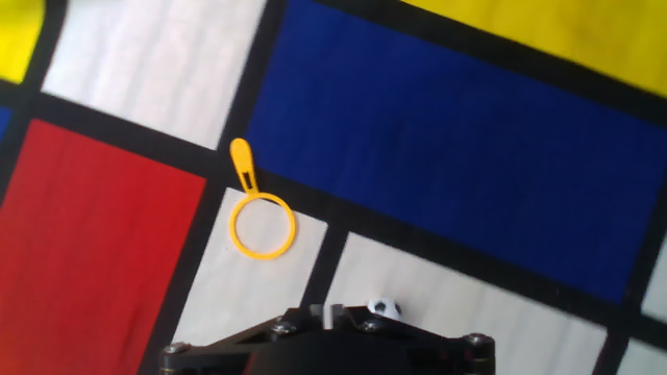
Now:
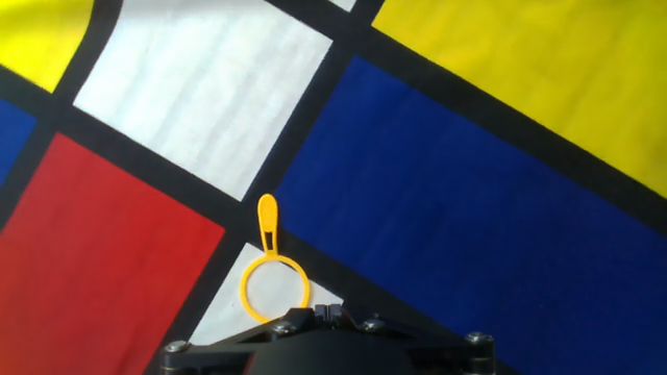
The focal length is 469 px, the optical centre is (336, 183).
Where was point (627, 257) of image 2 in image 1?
[623, 200]
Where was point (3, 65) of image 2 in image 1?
out of view
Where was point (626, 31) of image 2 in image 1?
out of view
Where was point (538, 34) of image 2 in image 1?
out of view
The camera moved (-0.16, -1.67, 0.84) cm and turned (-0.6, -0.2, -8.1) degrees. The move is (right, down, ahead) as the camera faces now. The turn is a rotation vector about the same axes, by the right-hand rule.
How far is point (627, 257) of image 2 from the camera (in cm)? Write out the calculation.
Match in image 1: (623, 200)
Lens distortion: small
Corrected for the turn = (623, 200) rotated by (0.6, 0.2, 8.1) degrees = (620, 236)
Disparity in y = 236 − 257 = -21 px
Pixels from centre = 236 − 183 = 53 px
Depth = (focal length × move down − pixels from centre × move ahead) ÷ disparity = (469 × (-1.67) − 53 × 0.84) ÷ (-21) = (-783.23 − 44.52) ÷ (-21) = -827.75 ÷ (-21) = 39.4 cm
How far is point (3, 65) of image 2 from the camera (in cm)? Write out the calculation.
Match in image 1: out of view, so can't triangulate
Estimated depth ≈ 40.1 cm
